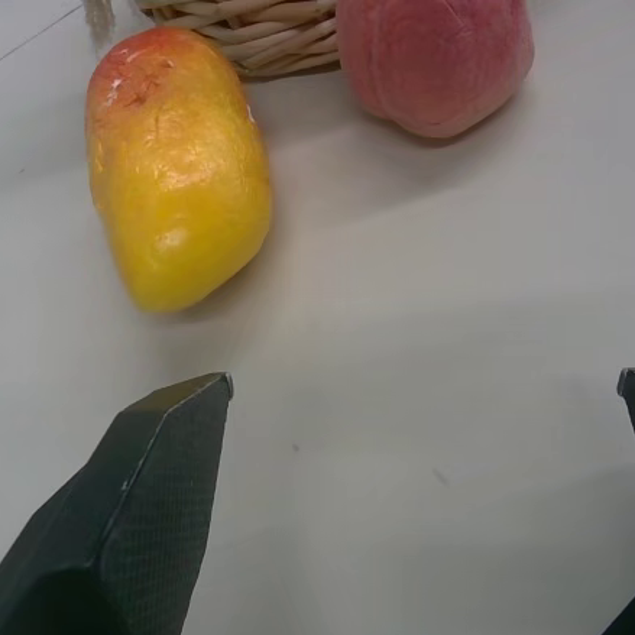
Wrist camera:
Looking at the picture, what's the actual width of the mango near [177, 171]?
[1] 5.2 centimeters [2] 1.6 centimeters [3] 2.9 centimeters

[1] 5.2 centimeters

